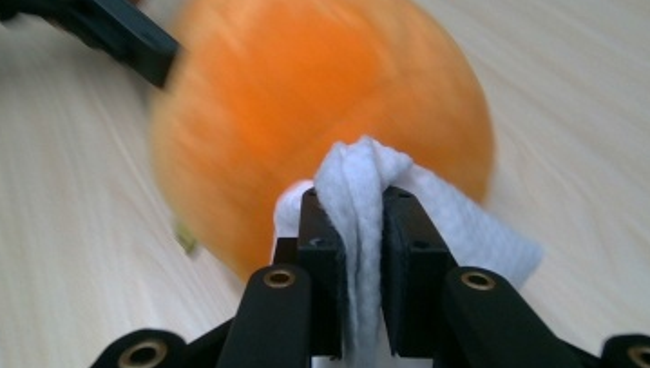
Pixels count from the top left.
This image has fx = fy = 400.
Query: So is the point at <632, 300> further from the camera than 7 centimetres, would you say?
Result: yes
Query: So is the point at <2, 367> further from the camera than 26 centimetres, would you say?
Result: no
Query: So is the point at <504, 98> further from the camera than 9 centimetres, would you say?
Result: yes
